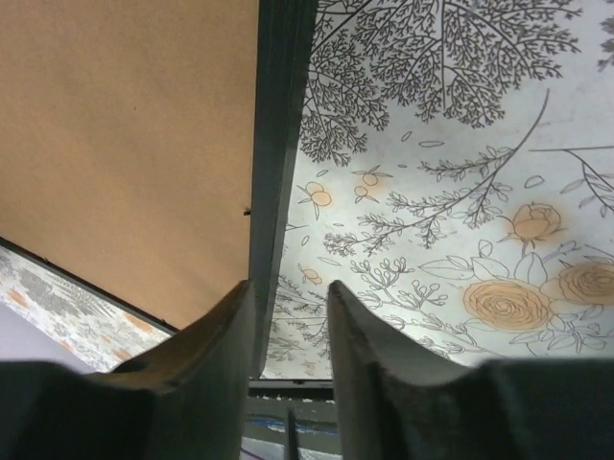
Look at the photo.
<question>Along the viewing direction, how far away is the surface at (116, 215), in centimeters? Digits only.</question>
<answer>28.9</answer>
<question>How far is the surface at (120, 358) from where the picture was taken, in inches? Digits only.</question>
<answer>26.0</answer>
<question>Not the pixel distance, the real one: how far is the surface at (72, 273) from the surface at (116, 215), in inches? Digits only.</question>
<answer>7.0</answer>
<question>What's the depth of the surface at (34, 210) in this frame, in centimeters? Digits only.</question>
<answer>34.8</answer>
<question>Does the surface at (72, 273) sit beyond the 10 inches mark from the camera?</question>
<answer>yes</answer>
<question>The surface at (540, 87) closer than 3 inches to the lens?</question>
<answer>no</answer>
